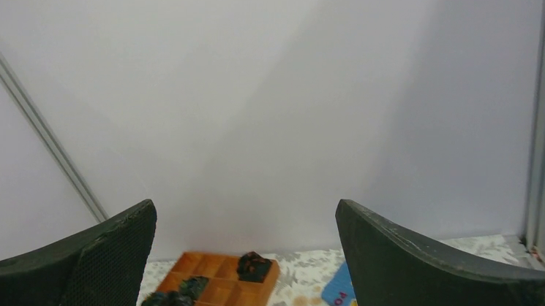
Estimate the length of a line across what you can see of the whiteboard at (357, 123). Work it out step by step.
Actual span ≈ 119.0 cm
Edge pixels: (50, 123), (531, 123)
Apparent span = 531 − 50 = 481 px
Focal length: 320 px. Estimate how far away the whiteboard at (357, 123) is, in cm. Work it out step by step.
Depth = focal length × actual span ÷ apparent span = 320 × 119.0 ÷ 481 = 79.2 cm
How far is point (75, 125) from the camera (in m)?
0.90
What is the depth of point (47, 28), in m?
0.76
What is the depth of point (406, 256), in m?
0.09
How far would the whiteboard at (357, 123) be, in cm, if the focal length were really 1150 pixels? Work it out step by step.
Depth = focal length × actual span ÷ apparent span = 1150 × 119.0 ÷ 481 = 284.5 cm
